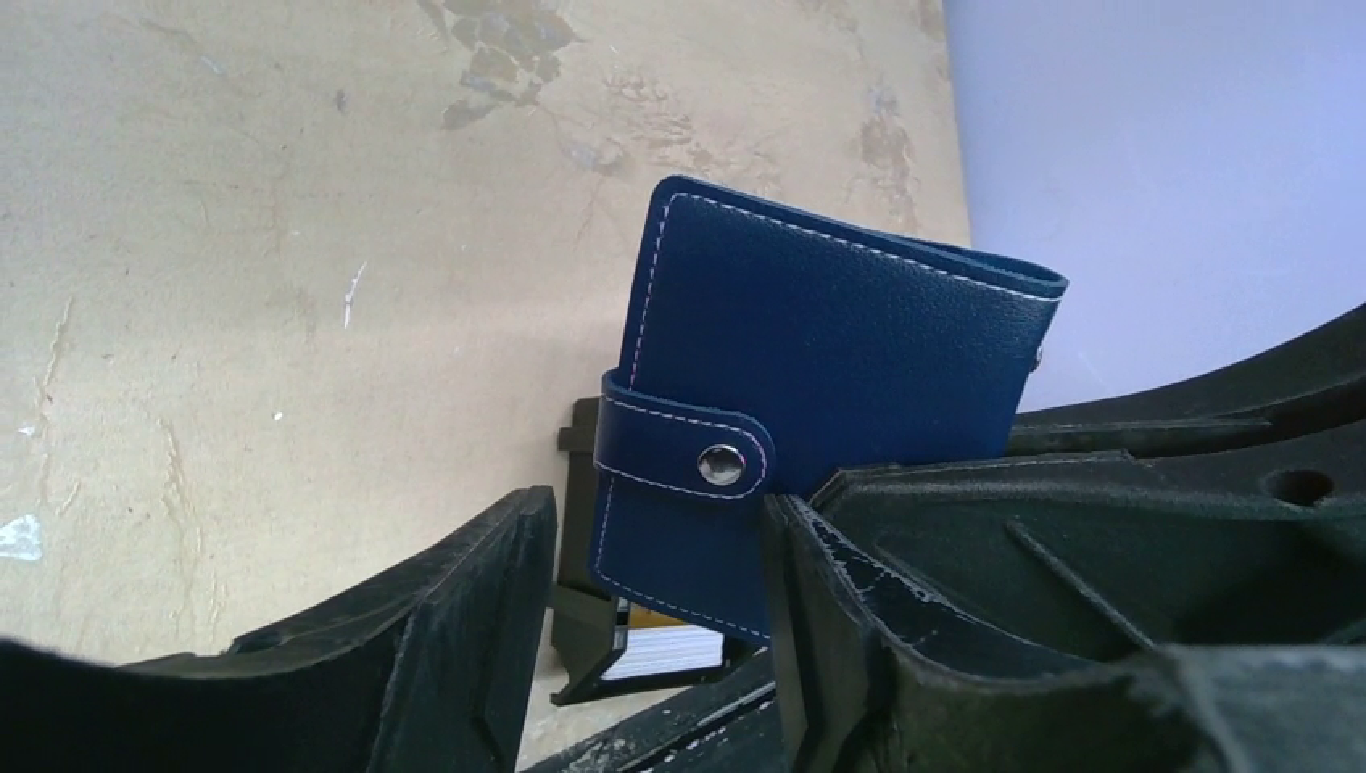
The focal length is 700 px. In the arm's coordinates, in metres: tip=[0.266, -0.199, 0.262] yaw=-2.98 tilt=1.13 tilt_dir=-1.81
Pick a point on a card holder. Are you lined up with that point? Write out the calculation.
Card holder: pixel (832, 342)
Where the gripper would land, going straight down: (650, 503)
Gap right in the image: about 0.010 m
Gap up in the image: about 0.031 m
Image right, in the arm's axes = (cos(yaw), sin(yaw)) = (cos(-2.98), sin(-2.98)) = (-0.987, -0.161)
Image up, in the arm's axes = (-sin(yaw), cos(yaw)) = (0.161, -0.987)
Move = gap right * image right + gap up * image up = 0.010 * (-0.987, -0.161) + 0.031 * (0.161, -0.987) = (-0.005, -0.032) m
Target = tip + move = (0.266, -0.199) + (-0.005, -0.032) = (0.261, -0.231) m
Distance to move = sqrt((-0.005)^2 + (-0.032)^2) = 0.032 m
Lined up (within 0.02 m)? 0.032 >= 0.02, so no
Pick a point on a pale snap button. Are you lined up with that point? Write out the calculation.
Pale snap button: pixel (719, 462)
Where the gripper would land, going straight down: (650, 503)
Gap right in the image: about 0.006 m
Gap up in the image: about 0.009 m
Image right, in the arm's axes = (cos(yaw), sin(yaw)) = (cos(-2.98), sin(-2.98)) = (-0.987, -0.161)
Image up, in the arm's axes = (-sin(yaw), cos(yaw)) = (0.161, -0.987)
Move = gap right * image right + gap up * image up = 0.006 * (-0.987, -0.161) + 0.009 * (0.161, -0.987) = (-0.004, -0.010) m
Target = tip + move = (0.266, -0.199) + (-0.004, -0.010) = (0.262, -0.209) m
Distance to move = sqrt((-0.004)^2 + (-0.010)^2) = 0.011 m
Lined up (within 0.02 m)? 0.011 < 0.02, so yes
